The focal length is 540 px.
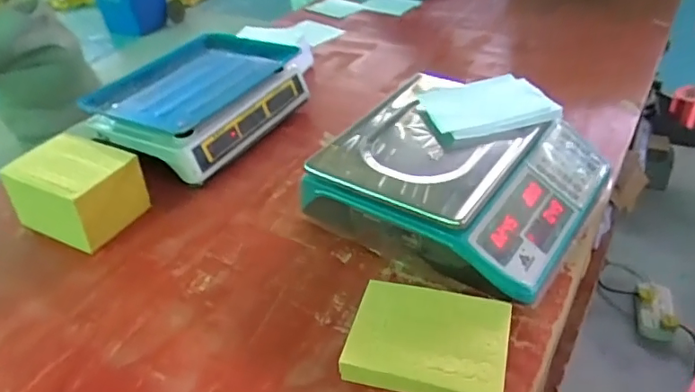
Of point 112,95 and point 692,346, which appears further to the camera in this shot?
point 692,346

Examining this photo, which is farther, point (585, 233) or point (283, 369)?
point (585, 233)

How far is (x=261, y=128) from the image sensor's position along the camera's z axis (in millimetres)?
894

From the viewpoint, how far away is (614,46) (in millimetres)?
1267

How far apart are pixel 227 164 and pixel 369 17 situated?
756mm

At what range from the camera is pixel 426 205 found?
665 millimetres

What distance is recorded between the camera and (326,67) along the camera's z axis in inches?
45.06

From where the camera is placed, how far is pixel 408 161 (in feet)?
2.217

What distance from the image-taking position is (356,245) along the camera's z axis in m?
0.690

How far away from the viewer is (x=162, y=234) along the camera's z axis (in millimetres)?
744

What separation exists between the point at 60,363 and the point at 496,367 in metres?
0.473

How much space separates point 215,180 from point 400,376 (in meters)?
0.446

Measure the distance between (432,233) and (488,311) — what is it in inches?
4.06

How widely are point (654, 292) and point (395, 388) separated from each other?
1431mm

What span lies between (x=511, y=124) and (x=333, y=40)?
652mm

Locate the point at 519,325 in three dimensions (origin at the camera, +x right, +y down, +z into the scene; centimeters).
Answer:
(19.0, 14.3, 59.4)

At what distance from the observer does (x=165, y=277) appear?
68.7cm

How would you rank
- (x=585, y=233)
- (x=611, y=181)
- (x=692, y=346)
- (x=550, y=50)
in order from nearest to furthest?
(x=585, y=233), (x=611, y=181), (x=550, y=50), (x=692, y=346)

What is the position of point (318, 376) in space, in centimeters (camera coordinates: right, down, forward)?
(-3.1, 18.8, 56.2)

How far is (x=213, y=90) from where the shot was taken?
3.028 ft

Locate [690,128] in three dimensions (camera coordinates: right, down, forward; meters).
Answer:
(1.368, -0.270, 2.139)

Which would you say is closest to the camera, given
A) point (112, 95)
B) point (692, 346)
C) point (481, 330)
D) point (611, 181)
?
point (481, 330)

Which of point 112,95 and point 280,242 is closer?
point 280,242
